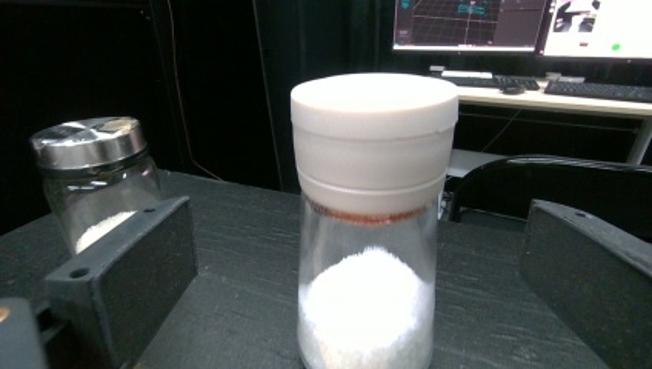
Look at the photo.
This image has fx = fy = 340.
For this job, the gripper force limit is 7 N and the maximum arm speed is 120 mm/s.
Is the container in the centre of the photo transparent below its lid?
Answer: Yes, it is.
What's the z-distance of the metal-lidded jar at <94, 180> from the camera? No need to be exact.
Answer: 177 mm
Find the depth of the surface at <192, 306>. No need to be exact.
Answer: 206 mm
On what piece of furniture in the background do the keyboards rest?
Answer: On a desk
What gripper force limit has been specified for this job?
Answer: The specified gripper force limit is 7 N.
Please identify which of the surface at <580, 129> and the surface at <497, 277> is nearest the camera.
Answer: The surface at <497, 277>
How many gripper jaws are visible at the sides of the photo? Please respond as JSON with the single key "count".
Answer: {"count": 2}
